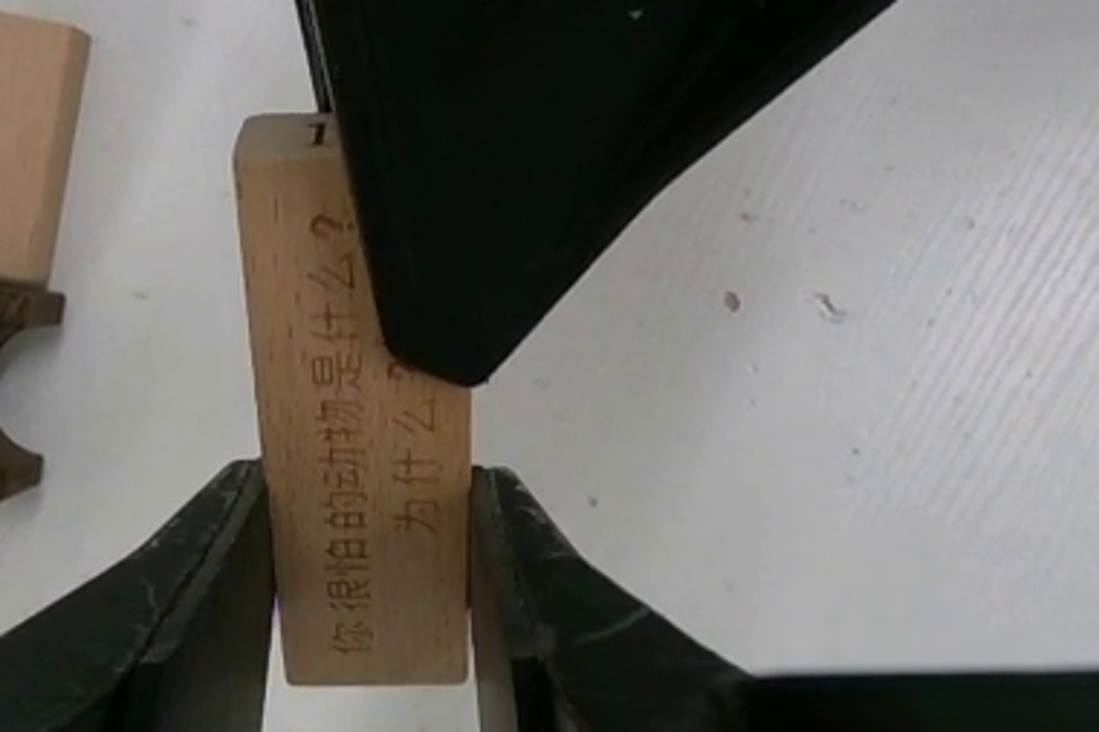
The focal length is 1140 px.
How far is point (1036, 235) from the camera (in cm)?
31.8
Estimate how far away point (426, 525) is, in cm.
13.8
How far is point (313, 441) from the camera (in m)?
0.135
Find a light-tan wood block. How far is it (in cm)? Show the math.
Pixel: (362, 435)
Opposite edges: (257, 410), (465, 388)
Span in the image = √((465 - 257)² + (410 - 388)²) = 209 px
Actual span ≈ 2.5 cm
Distance = focal length · actual span / span in the image = 1140 · 2.5 / 209 = 13.6 cm
